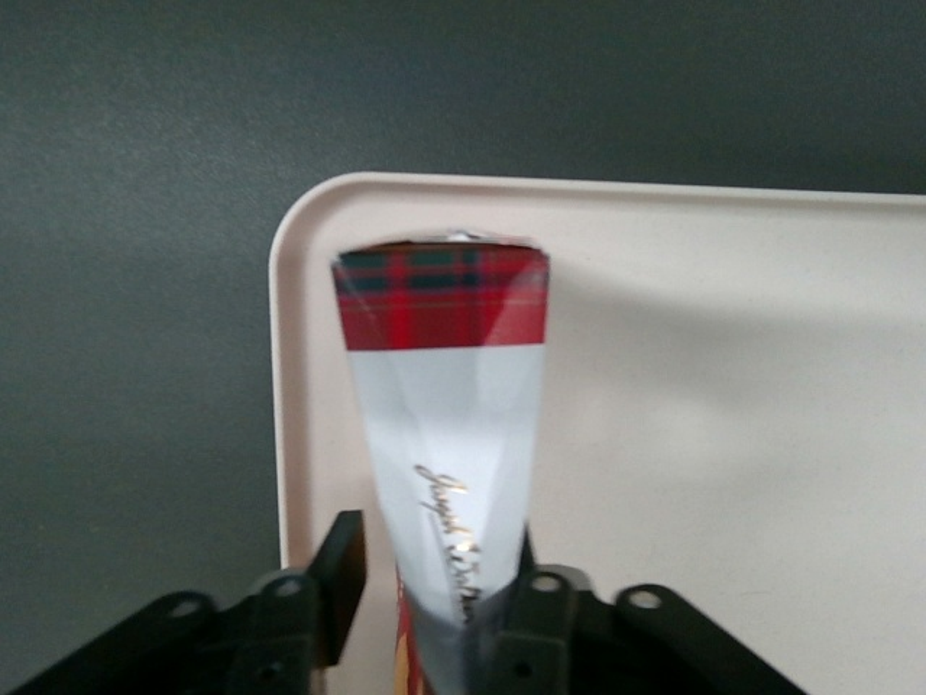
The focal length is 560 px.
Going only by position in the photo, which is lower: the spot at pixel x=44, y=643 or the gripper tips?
the spot at pixel x=44, y=643
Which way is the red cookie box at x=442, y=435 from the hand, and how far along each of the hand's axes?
0.007 meters right, 0.047 meters up, 0.053 meters back
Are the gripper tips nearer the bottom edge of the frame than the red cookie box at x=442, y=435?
yes
